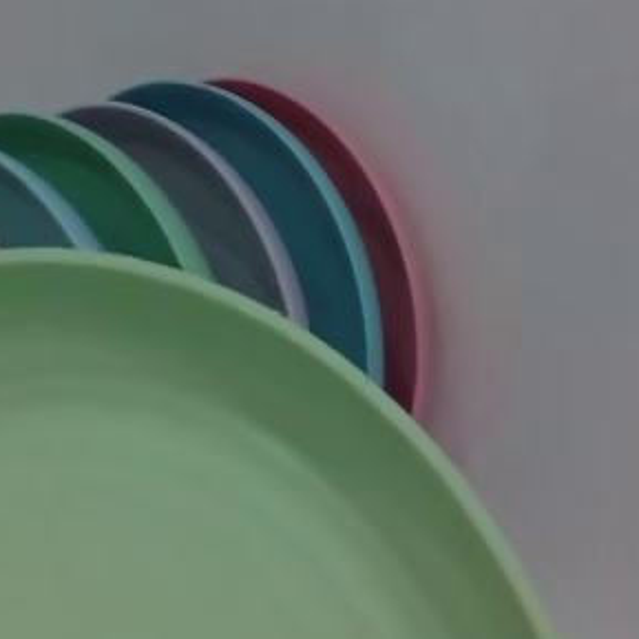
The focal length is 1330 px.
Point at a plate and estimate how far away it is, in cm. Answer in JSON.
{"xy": [310, 215], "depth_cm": 45.9}
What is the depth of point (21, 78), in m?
0.586
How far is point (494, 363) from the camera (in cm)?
47.0
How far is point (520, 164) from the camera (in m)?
0.437
